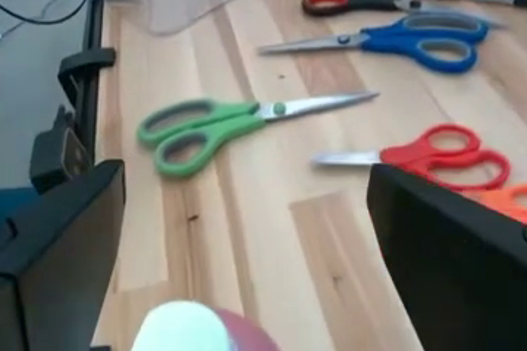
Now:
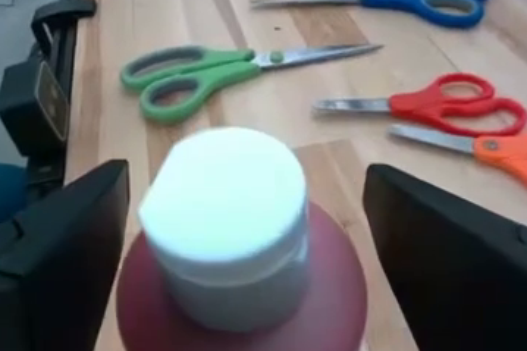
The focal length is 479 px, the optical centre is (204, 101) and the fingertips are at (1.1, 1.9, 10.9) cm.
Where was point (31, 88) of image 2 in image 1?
[58, 157]
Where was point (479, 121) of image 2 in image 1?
[464, 172]
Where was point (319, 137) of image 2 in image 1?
[314, 190]
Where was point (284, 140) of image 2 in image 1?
[282, 194]
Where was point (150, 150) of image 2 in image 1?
[165, 207]
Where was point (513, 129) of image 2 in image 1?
[495, 183]
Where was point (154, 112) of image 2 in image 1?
[167, 169]
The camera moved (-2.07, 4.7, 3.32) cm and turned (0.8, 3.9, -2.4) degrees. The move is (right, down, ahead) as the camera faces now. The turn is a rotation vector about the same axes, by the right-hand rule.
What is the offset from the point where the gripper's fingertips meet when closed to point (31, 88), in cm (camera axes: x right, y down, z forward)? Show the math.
In image 1: (58, 157)
Lens distortion: small
Corrected for the turn = (58, 157) rotated by (-0.8, -3.9, 2.4) degrees = (19, 158)
Disparity in y = 158 - 88 = 70 px
Pixels from centre = 158 - 101 = 57 px
Depth = (focal length * move down - pixels from centre * move ahead) / disparity = (479 * 4.7 - 57 * 3.32) / 70 = (2251.3 - 189.24) / 70 = 2062.06 / 70 = 29.5 cm
Right of the camera = (x - centre x) * depth / focal length = (31 - 204) * 29.5 / 479 = -10.7 cm
Down from the camera = (y - centre y) * depth / focal length = (88 - 101) * 29.5 / 479 = -0.8 cm
Offset = (right, down, depth) - fingertips = (-10.7, -0.8, 29.5) - (1.1, 1.9, 10.9) = (-11.8, -2.7, 18.6) cm
Between the fingers? no
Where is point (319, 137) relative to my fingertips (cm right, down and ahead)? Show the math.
In image 1: (314, 190)
Lens distortion: small
Corrected for the turn = (314, 190) rotated by (-0.8, -3.9, 2.4) degrees = (277, 200)
Disparity in y = 200 - 137 = 63 px
Pixels from centre = 200 - 101 = 99 px
Depth = (focal length * move down - pixels from centre * move ahead) / disparity = (479 * 4.7 - 99 * 3.32) / 63 = (2251.3 - 328.68) / 63 = 1922.62 / 63 = 30.5 cm
Right of the camera = (x - centre x) * depth / focal length = (319 - 204) * 30.5 / 479 = 7.3 cm
Down from the camera = (y - centre y) * depth / focal length = (137 - 101) * 30.5 / 479 = 2.3 cm
Offset = (right, down, depth) - fingertips = (7.3, 2.3, 30.5) - (1.1, 1.9, 10.9) = (6.2, 0.4, 19.6) cm
Between the fingers? no
